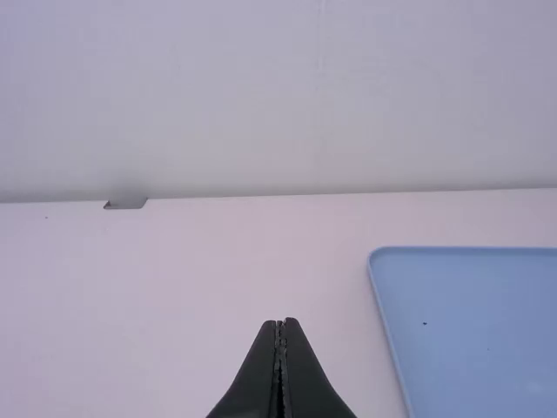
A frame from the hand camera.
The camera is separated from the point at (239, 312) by 14.1 in.
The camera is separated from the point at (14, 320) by 13.7 in.
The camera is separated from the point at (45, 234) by 18.9 in.
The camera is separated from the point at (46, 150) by 21.8 in.
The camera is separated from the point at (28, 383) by 11.4 in.
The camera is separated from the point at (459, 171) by 23.5 in.
